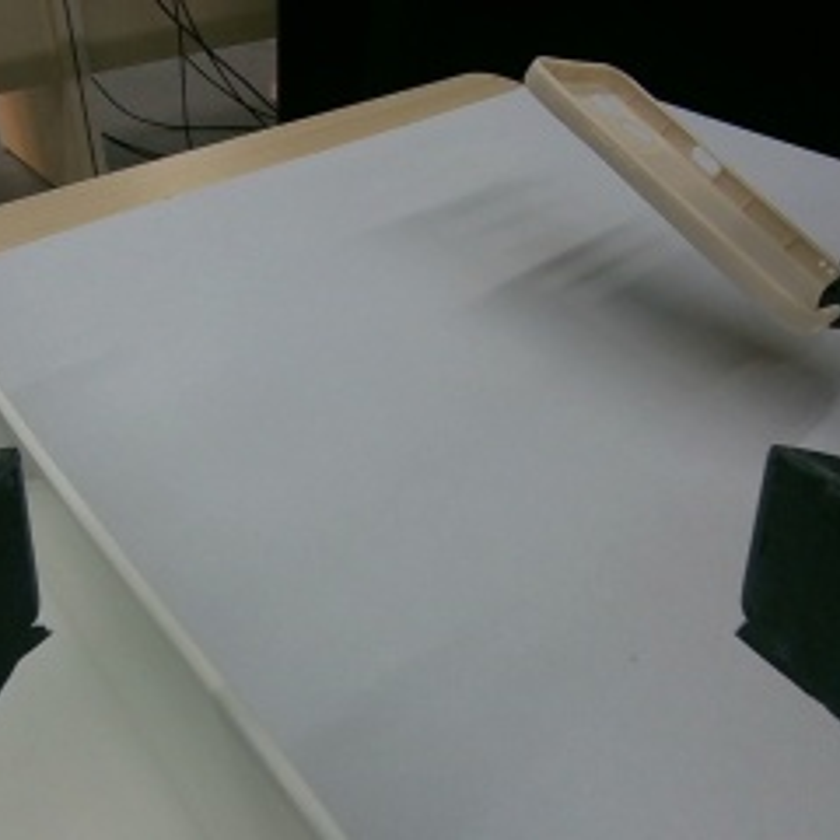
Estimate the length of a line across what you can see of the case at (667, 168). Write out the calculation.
Actual span ≈ 16.7 cm
Edge pixels: (540, 56), (837, 317)
Span in the image = √((837 − 540)² + (317 − 56)²) = 395 px
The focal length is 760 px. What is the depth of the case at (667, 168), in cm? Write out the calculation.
Distance from the camera = focal length × actual span ÷ span in the image = 760 × 16.7 ÷ 395 = 32.1 cm
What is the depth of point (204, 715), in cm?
13.9
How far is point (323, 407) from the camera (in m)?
0.318
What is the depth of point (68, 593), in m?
0.212
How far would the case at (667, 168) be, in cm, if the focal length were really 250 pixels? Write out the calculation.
Distance from the camera = focal length × actual span ÷ span in the image = 250 × 16.7 ÷ 395 = 10.6 cm
